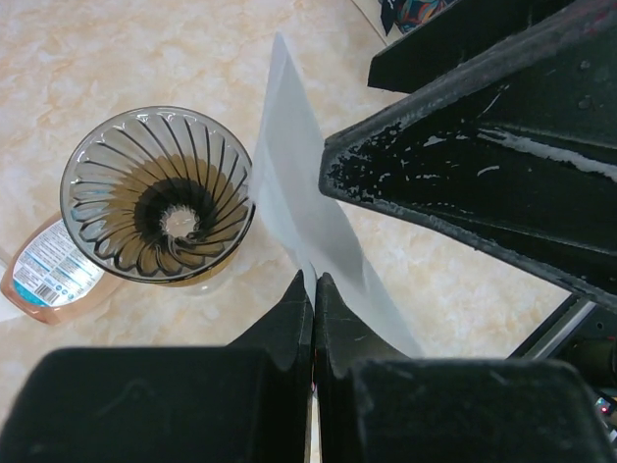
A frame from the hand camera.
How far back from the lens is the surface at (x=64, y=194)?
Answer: Approximately 21.3 centimetres.
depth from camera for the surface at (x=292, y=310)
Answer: Approximately 10.1 centimetres.
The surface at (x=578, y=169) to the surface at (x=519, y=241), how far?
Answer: Approximately 1.8 centimetres.
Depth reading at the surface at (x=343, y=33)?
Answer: Approximately 52.4 centimetres.
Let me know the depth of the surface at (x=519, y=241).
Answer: Approximately 8.0 centimetres.
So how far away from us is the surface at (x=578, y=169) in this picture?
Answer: Approximately 7.1 centimetres.
